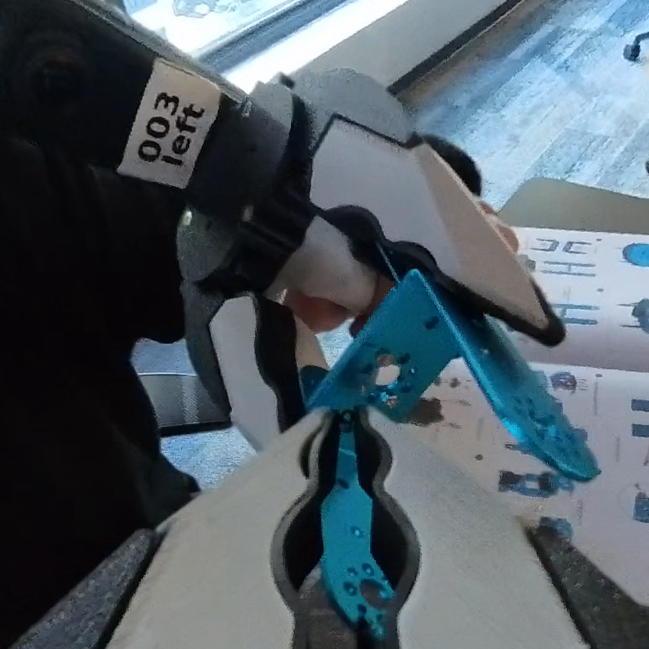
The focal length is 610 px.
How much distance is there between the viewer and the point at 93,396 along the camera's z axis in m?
0.408

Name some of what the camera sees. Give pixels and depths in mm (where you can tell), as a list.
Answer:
- open instruction booklet (648,416): 453 mm
- bracket (381,369)
- flat blue perforated strip (350,534): 147 mm

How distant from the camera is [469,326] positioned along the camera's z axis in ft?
0.458

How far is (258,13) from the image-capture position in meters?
2.590

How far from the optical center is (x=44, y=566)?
348 millimetres

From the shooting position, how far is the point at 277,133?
8.59 inches

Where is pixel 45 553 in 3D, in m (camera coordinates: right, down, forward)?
(-0.167, 0.138, 0.349)

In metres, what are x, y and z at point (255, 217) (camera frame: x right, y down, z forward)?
(-0.022, -0.032, 0.218)

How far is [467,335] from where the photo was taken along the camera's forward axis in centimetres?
13.4

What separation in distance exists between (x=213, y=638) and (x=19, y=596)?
1.084 ft

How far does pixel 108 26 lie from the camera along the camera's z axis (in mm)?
206

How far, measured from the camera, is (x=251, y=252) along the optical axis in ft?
0.734
